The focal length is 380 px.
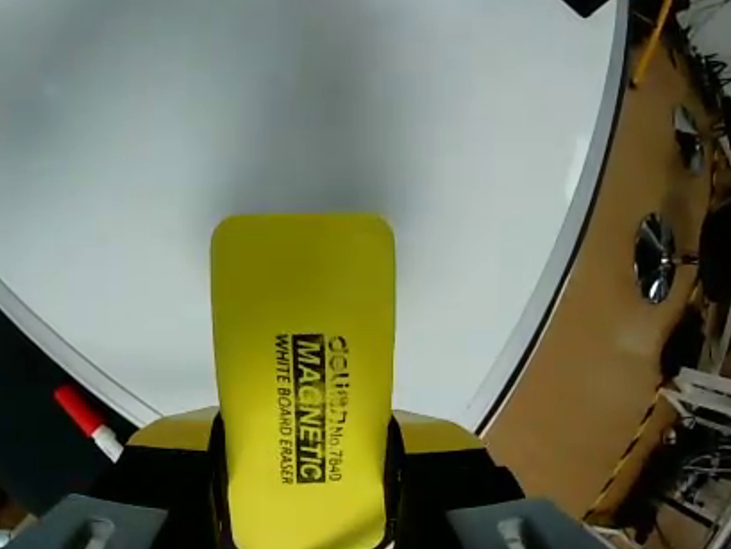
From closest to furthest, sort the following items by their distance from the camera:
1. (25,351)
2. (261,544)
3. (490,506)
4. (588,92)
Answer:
(490,506) → (261,544) → (25,351) → (588,92)

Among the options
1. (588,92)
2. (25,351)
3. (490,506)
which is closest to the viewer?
(490,506)

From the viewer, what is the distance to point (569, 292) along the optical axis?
0.265 metres

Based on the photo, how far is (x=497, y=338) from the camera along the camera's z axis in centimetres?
23.7

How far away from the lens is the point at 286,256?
0.341 feet

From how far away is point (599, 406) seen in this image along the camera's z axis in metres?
0.282

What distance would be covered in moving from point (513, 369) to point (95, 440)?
28.3 cm

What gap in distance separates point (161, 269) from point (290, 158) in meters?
0.099

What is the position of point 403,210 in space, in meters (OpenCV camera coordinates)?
(0.023, -0.038, 0.220)

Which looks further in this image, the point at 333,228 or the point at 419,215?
the point at 419,215

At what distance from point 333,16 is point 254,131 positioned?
0.327 ft

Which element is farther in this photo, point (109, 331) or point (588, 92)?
point (588, 92)

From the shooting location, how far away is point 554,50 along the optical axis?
9.71 inches

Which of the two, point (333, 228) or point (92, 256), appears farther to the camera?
point (92, 256)

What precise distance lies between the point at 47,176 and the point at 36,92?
7.2 centimetres

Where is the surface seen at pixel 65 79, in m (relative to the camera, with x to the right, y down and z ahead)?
(-0.202, -0.134, 0.171)

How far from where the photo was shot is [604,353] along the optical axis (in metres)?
0.279

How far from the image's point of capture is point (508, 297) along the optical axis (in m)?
0.238

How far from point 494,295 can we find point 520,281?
0.077 feet

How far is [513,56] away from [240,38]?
0.199 metres

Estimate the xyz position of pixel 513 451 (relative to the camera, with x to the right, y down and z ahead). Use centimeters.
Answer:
(12.3, 14.1, 26.3)

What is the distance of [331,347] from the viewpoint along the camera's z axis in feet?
0.347

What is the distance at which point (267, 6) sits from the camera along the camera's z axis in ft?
0.653
